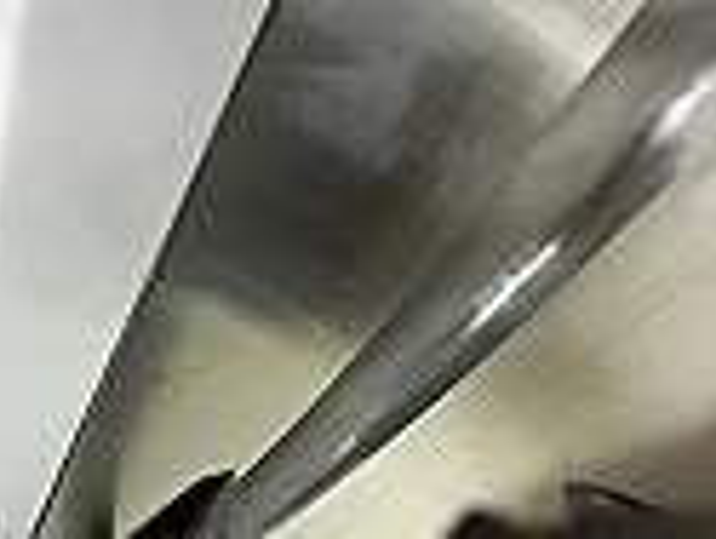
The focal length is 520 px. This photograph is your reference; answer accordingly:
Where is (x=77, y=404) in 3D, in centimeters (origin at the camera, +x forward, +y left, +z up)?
(17.0, 9.5, -4.6)

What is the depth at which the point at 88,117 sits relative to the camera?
0.094 m

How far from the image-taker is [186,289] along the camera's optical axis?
15.0 centimetres

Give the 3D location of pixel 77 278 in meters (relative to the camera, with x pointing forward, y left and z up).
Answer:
(0.126, 0.070, -0.002)

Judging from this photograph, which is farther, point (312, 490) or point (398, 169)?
point (312, 490)

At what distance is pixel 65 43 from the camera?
0.083 meters

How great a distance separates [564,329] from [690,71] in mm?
736

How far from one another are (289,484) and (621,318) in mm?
674

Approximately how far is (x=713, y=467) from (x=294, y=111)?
84.5cm

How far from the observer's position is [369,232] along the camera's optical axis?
0.172 metres

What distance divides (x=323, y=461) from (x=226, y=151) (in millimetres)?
143

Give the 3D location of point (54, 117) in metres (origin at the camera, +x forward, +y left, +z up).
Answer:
(0.091, 0.055, 0.028)

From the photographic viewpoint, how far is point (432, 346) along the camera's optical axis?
6.46 inches

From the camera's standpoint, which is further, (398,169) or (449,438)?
(449,438)

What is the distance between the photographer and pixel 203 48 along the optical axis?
9.4 centimetres

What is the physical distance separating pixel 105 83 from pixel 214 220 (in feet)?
0.163

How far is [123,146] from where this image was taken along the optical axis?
102mm

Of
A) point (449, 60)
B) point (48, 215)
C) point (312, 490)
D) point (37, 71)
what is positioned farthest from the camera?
point (312, 490)

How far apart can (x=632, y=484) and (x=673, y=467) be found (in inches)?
2.44

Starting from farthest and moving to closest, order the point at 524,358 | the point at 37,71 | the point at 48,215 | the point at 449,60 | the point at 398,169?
the point at 524,358
the point at 398,169
the point at 449,60
the point at 48,215
the point at 37,71

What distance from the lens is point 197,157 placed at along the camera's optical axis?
112mm

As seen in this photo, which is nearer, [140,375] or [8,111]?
[8,111]

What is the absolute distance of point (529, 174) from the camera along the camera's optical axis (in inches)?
5.66
